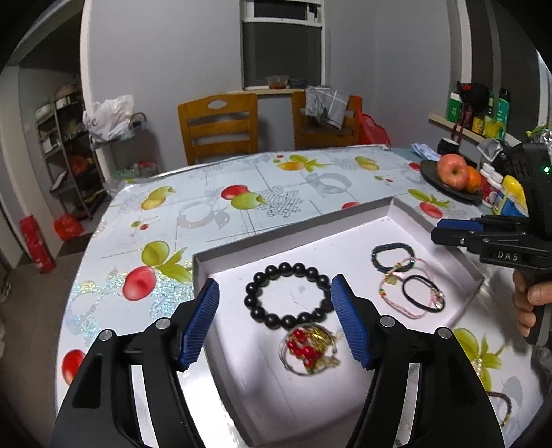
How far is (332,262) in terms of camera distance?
24.4 cm

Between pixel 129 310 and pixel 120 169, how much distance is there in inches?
48.44

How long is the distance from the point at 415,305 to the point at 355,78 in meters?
1.448

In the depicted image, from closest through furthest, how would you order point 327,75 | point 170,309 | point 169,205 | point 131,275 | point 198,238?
1. point 170,309
2. point 131,275
3. point 198,238
4. point 169,205
5. point 327,75

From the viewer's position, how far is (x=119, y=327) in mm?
170

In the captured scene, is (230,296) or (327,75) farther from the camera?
(327,75)

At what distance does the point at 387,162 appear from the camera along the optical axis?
501 mm

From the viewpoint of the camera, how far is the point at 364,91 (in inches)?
44.96

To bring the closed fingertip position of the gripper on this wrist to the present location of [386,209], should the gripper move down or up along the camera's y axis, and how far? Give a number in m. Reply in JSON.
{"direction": "up", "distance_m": 0.063}

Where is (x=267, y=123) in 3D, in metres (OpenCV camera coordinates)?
(-0.051, -0.624, 1.164)

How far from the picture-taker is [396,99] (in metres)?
0.974

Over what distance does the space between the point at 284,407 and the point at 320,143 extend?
121.5 centimetres

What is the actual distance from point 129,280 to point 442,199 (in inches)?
23.56

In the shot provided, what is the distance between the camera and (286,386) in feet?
0.452

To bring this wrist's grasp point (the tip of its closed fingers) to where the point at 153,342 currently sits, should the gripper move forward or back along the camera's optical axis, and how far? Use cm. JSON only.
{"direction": "back", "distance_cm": 7.1}

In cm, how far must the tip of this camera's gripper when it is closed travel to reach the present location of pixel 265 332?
8.0

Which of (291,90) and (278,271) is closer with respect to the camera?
(278,271)

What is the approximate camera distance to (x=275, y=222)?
0.311m

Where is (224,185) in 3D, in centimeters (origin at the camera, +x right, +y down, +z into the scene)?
(-10.2, -8.4, 40.4)

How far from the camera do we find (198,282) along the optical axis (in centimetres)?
19.7

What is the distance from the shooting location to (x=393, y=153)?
0.567 metres

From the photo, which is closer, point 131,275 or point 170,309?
point 170,309

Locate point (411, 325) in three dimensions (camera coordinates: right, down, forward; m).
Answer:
(0.140, 0.101, 0.170)

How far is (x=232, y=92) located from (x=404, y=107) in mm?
1008

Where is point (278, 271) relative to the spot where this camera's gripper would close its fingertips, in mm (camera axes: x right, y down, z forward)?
(3, 12, 97)

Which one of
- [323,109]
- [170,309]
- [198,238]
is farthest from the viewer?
[323,109]

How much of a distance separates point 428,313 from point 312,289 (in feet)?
0.454
